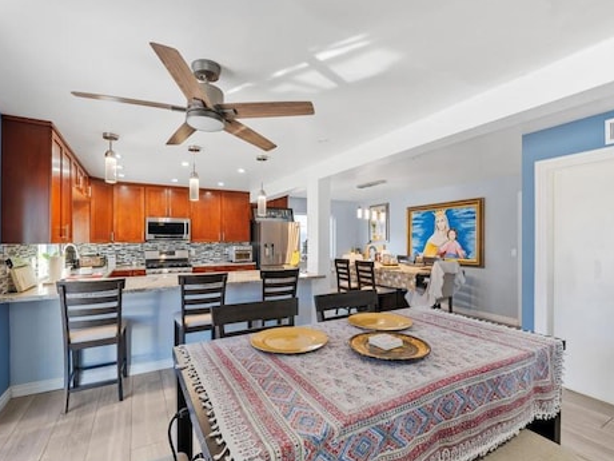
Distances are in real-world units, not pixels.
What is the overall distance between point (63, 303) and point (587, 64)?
3.62 metres

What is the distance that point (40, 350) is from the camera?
266 centimetres

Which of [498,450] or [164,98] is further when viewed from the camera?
[164,98]

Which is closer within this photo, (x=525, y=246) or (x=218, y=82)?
(x=218, y=82)

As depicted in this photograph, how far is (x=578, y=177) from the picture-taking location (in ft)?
8.95

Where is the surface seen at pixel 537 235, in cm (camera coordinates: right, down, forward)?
(205, 6, 290)

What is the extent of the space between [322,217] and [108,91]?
2.48 meters

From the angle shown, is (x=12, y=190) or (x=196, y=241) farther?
(x=196, y=241)

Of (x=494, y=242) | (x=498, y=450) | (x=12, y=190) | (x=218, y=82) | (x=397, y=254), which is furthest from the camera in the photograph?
(x=397, y=254)

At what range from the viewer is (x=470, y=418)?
105cm

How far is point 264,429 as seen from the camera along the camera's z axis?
2.46 feet

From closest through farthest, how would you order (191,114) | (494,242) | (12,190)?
1. (191,114)
2. (12,190)
3. (494,242)

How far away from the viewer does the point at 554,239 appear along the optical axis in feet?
9.45

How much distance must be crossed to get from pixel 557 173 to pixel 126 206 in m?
5.84

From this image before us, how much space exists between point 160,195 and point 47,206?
306cm

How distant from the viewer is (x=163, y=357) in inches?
123

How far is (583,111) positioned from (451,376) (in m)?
2.54

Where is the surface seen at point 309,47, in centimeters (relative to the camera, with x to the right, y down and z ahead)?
(1, -95, 176)

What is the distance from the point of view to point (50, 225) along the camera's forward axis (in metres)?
2.76

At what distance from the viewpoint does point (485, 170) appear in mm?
4759

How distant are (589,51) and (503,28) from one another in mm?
592

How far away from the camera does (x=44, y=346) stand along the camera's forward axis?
267 centimetres

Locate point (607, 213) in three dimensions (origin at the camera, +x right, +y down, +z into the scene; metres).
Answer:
(2.37, -0.13, 2.57)
